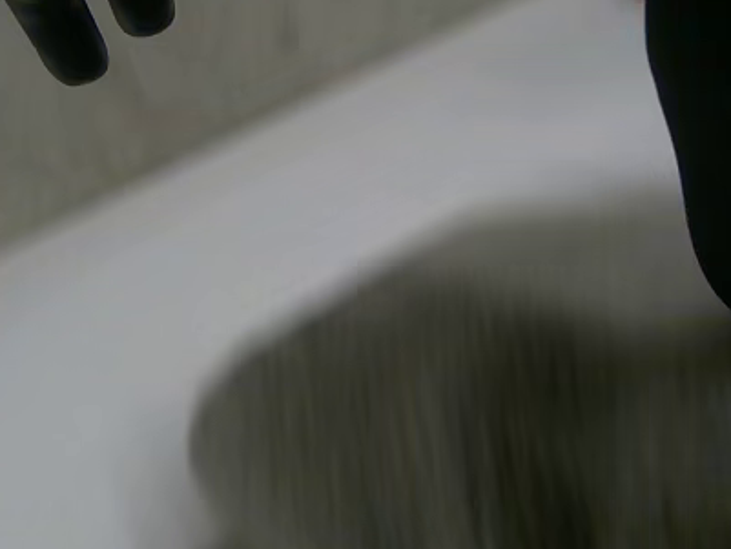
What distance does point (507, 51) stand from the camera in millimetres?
626

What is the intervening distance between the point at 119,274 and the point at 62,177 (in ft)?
0.777

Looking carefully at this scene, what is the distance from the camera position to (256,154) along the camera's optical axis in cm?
61.9

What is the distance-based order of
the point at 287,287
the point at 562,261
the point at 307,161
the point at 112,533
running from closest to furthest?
the point at 112,533
the point at 562,261
the point at 287,287
the point at 307,161

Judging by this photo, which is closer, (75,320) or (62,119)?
(75,320)

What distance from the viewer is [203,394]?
30.1 centimetres

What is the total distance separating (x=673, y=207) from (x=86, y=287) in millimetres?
357

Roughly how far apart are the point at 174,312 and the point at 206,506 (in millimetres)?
159

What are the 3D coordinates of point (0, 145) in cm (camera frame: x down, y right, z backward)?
(-11.4, -32.1, -62.0)

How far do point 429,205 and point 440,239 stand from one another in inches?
1.81

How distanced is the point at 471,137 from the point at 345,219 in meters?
0.109

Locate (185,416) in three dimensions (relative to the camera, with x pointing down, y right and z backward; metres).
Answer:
(0.057, -0.073, -0.292)

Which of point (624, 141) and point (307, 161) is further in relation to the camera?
point (307, 161)

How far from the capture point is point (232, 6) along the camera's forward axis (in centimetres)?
68.8

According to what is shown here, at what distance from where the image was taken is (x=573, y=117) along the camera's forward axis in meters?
0.426

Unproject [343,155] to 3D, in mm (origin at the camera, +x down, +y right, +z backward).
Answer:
(-87, -16, -520)

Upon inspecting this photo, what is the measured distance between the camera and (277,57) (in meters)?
0.724

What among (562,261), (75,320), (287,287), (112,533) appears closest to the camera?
(112,533)

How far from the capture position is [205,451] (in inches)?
10.54

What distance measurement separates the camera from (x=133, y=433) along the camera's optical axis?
0.294m

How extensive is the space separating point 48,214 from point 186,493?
0.482m

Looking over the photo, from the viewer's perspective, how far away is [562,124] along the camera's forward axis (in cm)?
42.3

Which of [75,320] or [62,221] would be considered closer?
[75,320]
